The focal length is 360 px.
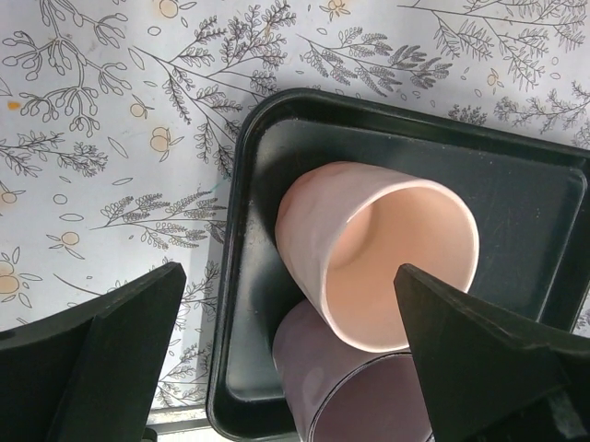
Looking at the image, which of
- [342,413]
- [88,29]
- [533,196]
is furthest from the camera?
[533,196]

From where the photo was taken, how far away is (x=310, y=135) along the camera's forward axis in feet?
0.74

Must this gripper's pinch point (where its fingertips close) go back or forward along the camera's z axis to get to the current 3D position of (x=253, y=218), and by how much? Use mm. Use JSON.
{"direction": "forward", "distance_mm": 80}

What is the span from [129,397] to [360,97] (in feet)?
0.68

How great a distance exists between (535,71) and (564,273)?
0.20 meters

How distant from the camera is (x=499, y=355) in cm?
7.6

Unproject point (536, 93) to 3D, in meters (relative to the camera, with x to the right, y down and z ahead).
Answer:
(0.187, -0.104, 0.277)

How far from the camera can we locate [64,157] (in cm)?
18.7

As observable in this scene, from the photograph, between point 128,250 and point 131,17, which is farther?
point 128,250

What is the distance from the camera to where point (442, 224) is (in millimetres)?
186

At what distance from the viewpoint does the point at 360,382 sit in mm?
252

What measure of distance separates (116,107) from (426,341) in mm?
185

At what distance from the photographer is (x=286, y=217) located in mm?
209

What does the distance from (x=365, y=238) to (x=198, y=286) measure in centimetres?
11.7

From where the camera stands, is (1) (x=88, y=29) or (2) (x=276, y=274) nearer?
(1) (x=88, y=29)

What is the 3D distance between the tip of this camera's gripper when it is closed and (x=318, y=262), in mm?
15

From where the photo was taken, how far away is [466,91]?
0.26 metres

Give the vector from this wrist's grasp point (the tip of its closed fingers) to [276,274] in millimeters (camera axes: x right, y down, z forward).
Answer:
(-11, 15, 98)

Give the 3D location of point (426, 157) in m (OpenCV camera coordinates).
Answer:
(0.094, -0.049, 0.260)

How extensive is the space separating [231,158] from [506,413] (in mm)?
183

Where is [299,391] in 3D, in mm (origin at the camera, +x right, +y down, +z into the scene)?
(1, 94, 203)

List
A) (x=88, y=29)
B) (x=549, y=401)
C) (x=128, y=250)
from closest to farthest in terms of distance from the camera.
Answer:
(x=549, y=401), (x=88, y=29), (x=128, y=250)

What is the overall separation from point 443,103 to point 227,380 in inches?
9.94

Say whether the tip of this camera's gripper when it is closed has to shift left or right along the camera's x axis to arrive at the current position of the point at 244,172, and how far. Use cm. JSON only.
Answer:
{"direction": "left", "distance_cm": 2.5}

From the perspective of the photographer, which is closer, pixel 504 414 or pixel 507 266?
pixel 504 414

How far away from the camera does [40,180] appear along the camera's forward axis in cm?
18.7

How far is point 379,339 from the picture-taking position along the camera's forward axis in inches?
7.09
